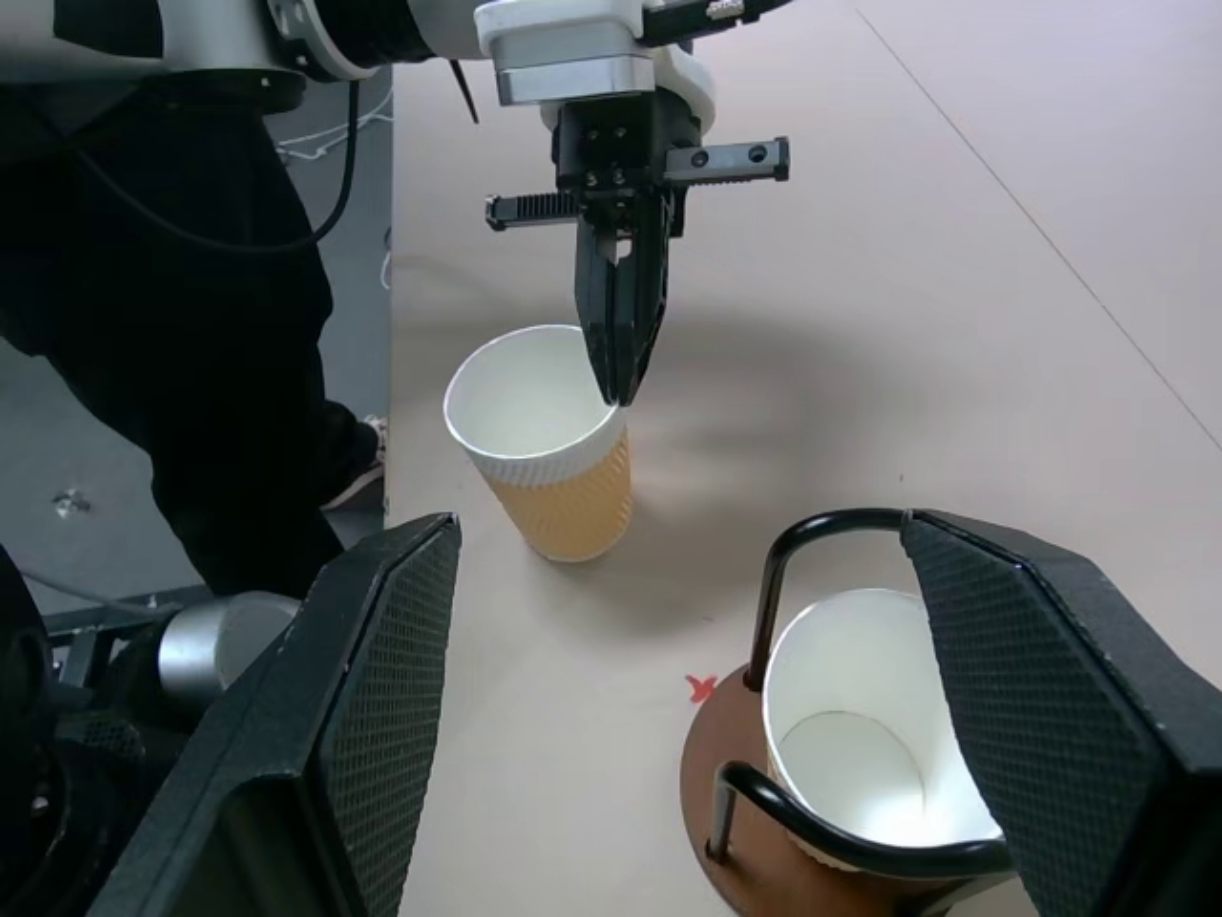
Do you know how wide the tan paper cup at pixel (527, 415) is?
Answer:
5.8 cm
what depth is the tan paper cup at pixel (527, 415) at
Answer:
32.5 cm
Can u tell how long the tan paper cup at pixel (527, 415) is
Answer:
10.5 cm
